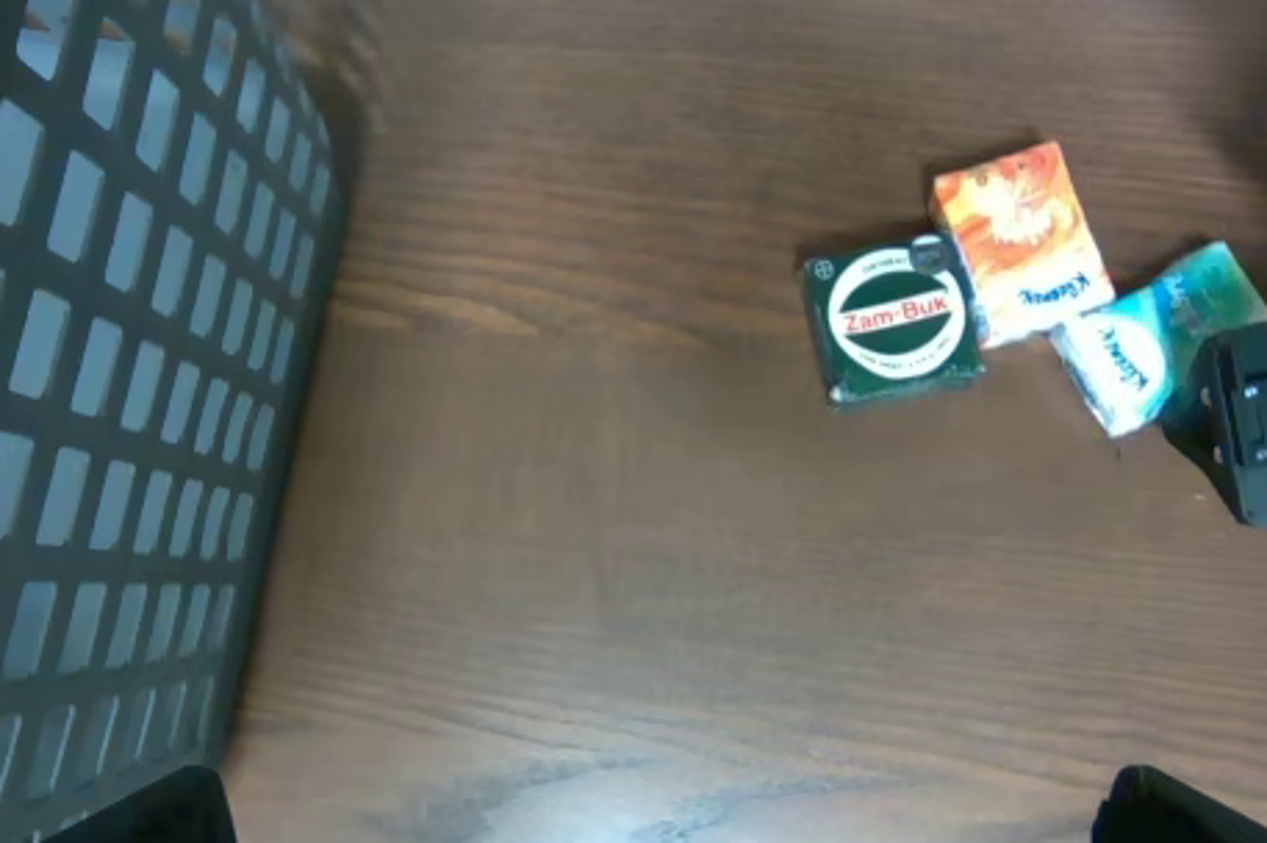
the orange packet at (x=1010, y=209) broader than 3 cm
[A] Yes [B] No
Answer: A
From end to end, how long is the orange packet at (x=1010, y=209)?
[A] 7.4 cm [B] 4.3 cm [C] 13.0 cm
Answer: A
Please give distance of the orange packet at (x=1010, y=209) from the teal packet at (x=1126, y=348).
[A] 15.4 cm [B] 7.4 cm
Answer: B
Please tell me the depth of the orange packet at (x=1010, y=209) as seen from the camera.
[A] 366.9 cm [B] 79.6 cm [C] 37.1 cm [D] 170.9 cm
Answer: C
What is the depth value of the teal packet at (x=1126, y=348)?
[A] 35.6 cm [B] 3.4 cm [C] 7.5 cm [D] 16.3 cm
Answer: A
